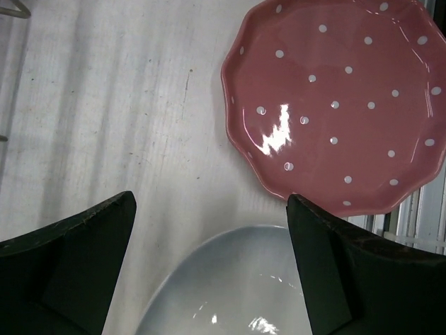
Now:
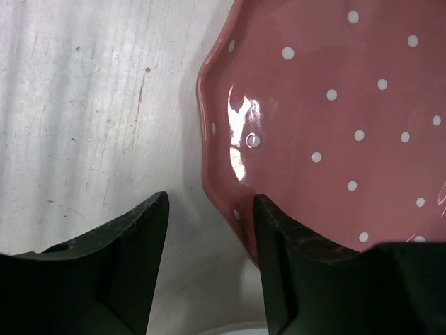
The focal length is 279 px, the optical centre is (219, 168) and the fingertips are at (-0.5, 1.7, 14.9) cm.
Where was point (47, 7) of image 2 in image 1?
[134, 38]
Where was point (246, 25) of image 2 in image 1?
[250, 38]
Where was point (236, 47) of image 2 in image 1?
[245, 51]
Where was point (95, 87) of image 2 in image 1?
[160, 82]
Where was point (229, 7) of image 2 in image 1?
[240, 29]
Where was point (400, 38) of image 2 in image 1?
[358, 39]
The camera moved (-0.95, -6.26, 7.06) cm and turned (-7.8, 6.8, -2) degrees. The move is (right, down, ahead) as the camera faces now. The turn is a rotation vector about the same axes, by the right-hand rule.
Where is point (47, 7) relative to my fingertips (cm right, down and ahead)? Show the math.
In image 1: (134, 38)
Lens distortion: small
With the camera's turn undone = (134, 38) rotated by (7.8, -6.8, 2) degrees = (94, -23)
Disparity in x = 94 - 47 = 47 px
Pixels from centre = 94 - 219 = -125 px
Depth = (focal length * move right - pixels from centre * move ahead) / disparity = (279 * (-0.95) - (-125) * 7.06) / 47 = (-265.05 - (-882.5)) / 47 = 617.45 / 47 = 13.1 cm
Right of the camera ~ -8.2 cm
Down from the camera ~ -7.7 cm
Offset = (right, down, depth) - fingertips = (-8.2, -7.7, 13.1) - (-0.5, 1.7, 14.9) = (-7.7, -9.4, -1.8) cm
Between the fingers? no
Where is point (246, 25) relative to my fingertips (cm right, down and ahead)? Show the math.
In image 1: (250, 38)
Lens distortion: small
With the camera's turn undone = (250, 38) rotated by (7.8, -6.8, 2) degrees = (223, -10)
Disparity in y = -10 - 25 = -35 px
Pixels from centre = -10 - 168 = -178 px
Depth = (focal length * move down - pixels from centre * move ahead) / disparity = (279 * (-6.26) - (-178) * 7.06) / (-35) = (-1746.54 - (-1256.68)) / (-35) = -489.86 / (-35) = 14.0 cm
Right of the camera = (x - centre x) * depth / focal length = (246 - 219) * 14.0 / 279 = 1.4 cm
Down from the camera = (y - centre y) * depth / focal length = (25 - 168) * 14.0 / 279 = -7.2 cm
Offset = (right, down, depth) - fingertips = (1.4, -7.2, 14.0) - (-0.5, 1.7, 14.9) = (1.9, -8.9, -0.9) cm
Between the fingers? no
